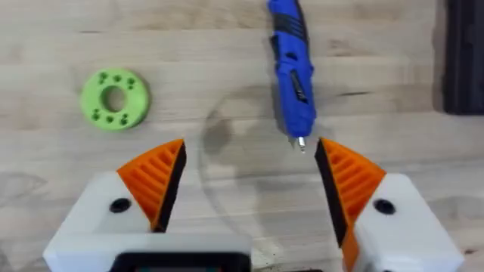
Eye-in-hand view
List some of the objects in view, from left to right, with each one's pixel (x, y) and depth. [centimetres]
green plastic ring: [137, 103], 38.3 cm
blue electric screwdriver: [290, 41], 37.6 cm
black plastic case: [463, 85], 38.7 cm

